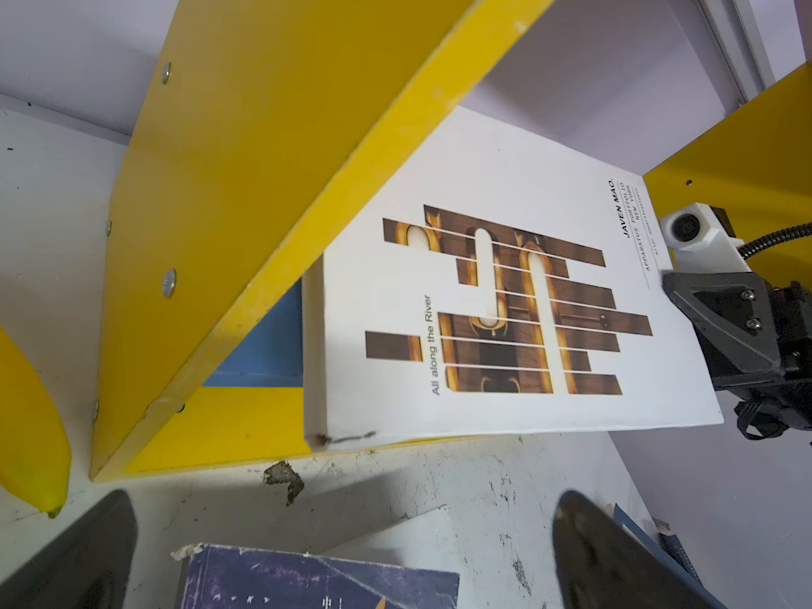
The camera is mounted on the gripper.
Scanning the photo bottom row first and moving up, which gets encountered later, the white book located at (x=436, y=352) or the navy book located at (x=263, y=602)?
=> the white book
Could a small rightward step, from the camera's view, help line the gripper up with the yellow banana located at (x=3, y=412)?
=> no
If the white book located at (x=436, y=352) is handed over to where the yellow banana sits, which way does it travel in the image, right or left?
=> left
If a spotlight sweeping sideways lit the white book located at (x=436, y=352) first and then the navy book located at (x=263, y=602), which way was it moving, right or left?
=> left
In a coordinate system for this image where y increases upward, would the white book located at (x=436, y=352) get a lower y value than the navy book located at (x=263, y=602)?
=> no
